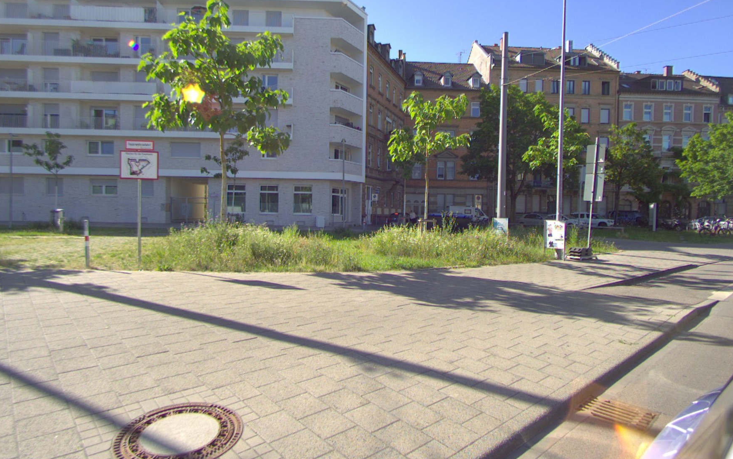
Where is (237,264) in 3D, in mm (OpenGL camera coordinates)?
(-2856, -741, -9079)

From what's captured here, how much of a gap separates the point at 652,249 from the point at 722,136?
2823 cm

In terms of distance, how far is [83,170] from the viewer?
32373 millimetres

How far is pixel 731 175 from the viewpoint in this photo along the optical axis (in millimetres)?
29210

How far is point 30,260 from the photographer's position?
9012 millimetres

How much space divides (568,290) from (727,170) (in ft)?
99.2

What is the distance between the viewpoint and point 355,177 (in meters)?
35.7

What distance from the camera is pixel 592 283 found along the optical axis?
30.2 ft

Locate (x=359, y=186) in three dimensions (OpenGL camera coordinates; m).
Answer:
(-0.67, 3.71, -37.43)

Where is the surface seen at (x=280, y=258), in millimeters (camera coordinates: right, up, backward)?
(-2030, -662, -9706)

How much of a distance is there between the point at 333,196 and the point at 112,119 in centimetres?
1967

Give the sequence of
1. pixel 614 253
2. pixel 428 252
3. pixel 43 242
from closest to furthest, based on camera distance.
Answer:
1. pixel 428 252
2. pixel 43 242
3. pixel 614 253

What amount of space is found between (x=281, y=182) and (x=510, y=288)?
28.3 meters

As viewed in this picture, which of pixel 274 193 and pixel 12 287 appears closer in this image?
pixel 12 287

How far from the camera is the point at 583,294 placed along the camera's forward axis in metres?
7.96

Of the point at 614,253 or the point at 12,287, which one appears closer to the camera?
the point at 12,287

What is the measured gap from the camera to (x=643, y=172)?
34.2m

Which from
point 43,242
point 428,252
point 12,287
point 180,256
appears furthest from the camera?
point 43,242

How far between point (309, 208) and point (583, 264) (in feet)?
82.3

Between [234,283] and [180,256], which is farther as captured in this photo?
[180,256]

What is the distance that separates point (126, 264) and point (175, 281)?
2.25 meters

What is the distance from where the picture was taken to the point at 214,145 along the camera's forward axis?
33.1 m

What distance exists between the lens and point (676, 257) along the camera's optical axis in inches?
629
